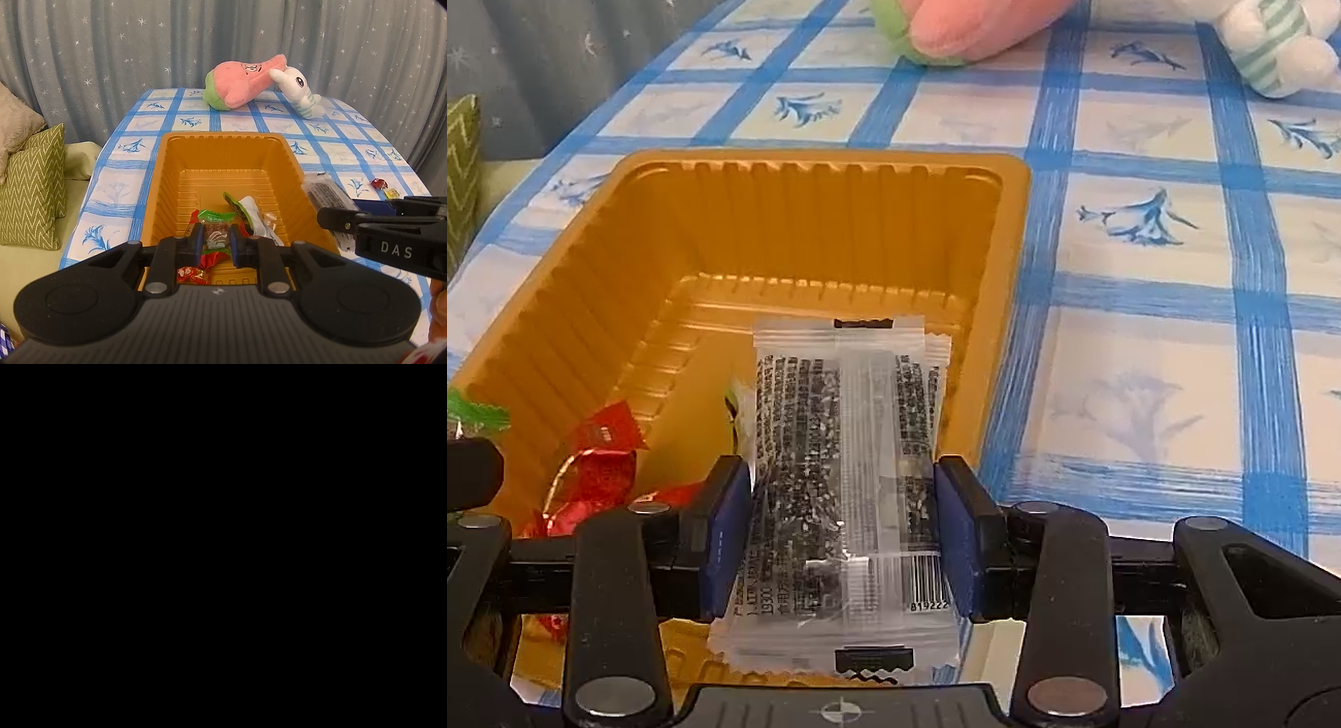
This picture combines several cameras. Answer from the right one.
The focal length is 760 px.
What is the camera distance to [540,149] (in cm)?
108.9

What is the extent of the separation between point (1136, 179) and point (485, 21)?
958 mm

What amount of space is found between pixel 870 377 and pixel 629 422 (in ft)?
0.556

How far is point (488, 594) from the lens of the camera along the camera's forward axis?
75 mm

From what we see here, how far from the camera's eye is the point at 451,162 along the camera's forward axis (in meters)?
0.842

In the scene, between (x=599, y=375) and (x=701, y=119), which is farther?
(x=701, y=119)

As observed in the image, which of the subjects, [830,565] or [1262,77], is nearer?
[830,565]

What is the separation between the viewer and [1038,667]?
0.066m

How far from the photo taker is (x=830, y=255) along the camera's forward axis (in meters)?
0.385

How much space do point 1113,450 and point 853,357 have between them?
0.178m

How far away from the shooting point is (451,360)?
0.388 metres

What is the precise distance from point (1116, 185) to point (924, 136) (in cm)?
13.2

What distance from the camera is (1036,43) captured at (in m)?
0.568

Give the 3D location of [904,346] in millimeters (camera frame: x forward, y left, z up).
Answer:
(164, -2, 3)

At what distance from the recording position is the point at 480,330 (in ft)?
1.322

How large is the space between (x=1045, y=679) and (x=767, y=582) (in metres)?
0.078

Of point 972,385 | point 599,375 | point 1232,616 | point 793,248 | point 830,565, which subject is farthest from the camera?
point 793,248

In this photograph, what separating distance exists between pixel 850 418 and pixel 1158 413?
0.202m

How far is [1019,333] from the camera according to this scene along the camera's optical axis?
0.356m

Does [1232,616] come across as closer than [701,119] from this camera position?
Yes

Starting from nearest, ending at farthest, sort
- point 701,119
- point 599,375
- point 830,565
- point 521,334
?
point 830,565 → point 521,334 → point 599,375 → point 701,119

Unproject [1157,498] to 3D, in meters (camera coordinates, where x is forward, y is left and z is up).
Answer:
(0.286, -0.102, -0.053)

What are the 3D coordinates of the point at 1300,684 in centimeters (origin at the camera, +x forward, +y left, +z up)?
(5.8, -3.6, -2.9)
